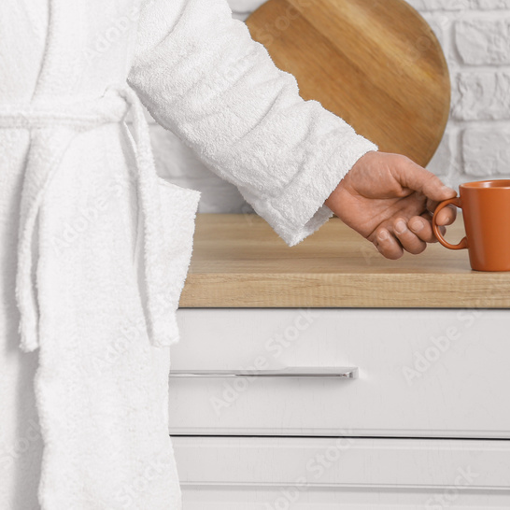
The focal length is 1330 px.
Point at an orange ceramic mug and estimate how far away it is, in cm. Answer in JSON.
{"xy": [494, 223], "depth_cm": 146.0}
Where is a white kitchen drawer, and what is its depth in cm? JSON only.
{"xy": [394, 372], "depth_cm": 149.4}
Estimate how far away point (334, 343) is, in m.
1.51
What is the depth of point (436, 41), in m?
1.94
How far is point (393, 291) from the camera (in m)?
1.48
